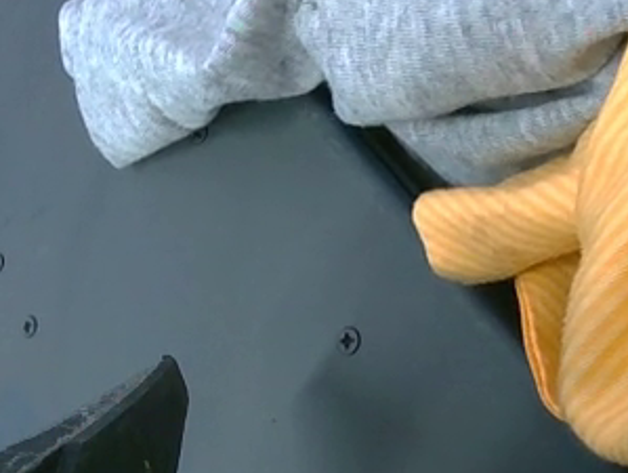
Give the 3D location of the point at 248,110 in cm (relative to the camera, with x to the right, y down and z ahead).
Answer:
(-1.4, -2.8, 19.1)

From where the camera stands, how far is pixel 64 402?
0.205m

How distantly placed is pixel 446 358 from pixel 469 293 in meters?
0.013

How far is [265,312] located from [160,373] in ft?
0.123

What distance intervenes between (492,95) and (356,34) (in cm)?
2.7

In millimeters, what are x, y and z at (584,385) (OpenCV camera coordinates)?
(30, 17, 89)

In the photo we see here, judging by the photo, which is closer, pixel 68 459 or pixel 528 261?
pixel 68 459

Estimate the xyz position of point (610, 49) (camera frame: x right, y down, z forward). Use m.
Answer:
(0.045, -0.029, 0.122)

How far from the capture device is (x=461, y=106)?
0.142 meters

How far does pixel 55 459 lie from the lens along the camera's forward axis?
10.4 centimetres

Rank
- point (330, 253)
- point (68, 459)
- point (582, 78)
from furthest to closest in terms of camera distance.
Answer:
point (330, 253)
point (582, 78)
point (68, 459)

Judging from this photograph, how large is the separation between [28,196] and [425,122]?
123 millimetres

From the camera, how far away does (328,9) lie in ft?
0.495

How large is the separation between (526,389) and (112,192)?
116 millimetres

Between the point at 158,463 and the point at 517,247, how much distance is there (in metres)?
0.069

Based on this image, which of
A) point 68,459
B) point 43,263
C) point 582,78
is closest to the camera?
point 68,459

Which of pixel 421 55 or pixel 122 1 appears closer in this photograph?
pixel 421 55

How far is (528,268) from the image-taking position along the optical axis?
0.425 feet

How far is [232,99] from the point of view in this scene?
17.6cm

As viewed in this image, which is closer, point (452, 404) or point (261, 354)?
point (452, 404)

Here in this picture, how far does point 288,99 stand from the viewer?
0.606 ft

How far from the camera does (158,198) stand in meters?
0.202

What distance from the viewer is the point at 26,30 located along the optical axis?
0.243 meters
